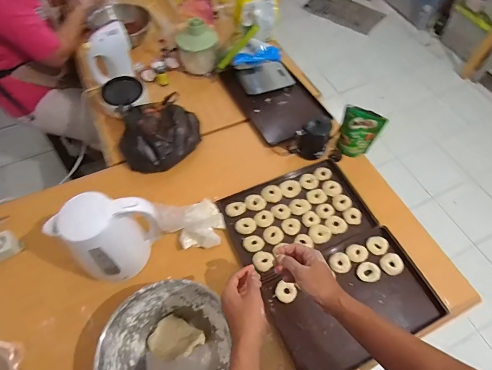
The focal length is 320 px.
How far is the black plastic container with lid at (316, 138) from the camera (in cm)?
91.3
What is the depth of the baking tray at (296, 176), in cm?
85.1
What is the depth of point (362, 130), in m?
0.881
